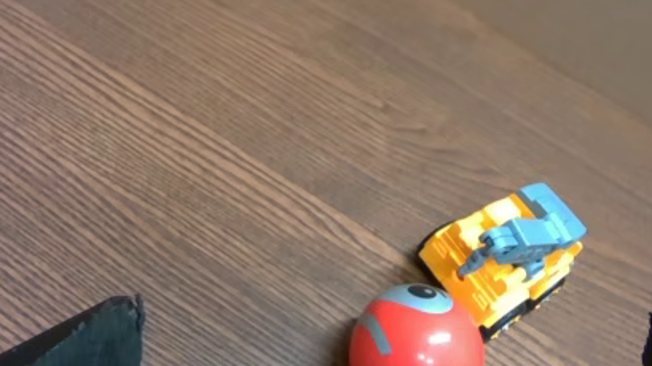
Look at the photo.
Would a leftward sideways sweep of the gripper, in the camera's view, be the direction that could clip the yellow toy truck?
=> No
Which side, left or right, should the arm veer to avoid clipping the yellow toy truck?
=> Left
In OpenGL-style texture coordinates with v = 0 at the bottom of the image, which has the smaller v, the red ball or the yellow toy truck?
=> The red ball
